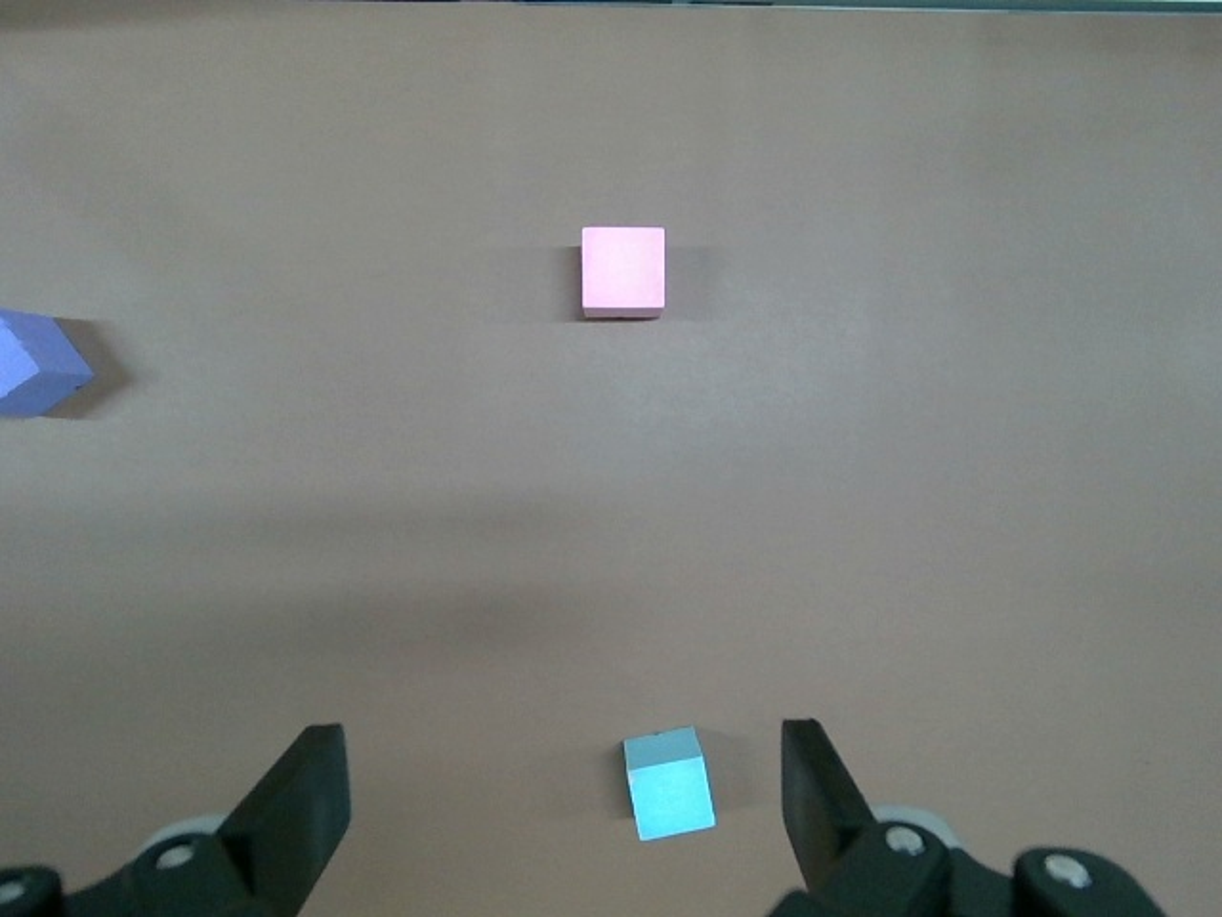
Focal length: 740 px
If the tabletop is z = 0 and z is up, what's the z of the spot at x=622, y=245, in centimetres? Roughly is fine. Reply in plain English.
It's 6cm up.
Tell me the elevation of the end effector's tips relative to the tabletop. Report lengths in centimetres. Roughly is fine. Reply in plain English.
The drop is 46cm.
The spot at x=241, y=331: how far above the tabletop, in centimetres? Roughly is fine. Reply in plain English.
Its height is 0cm.
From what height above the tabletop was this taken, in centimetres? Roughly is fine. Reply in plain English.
The camera is at 62cm.
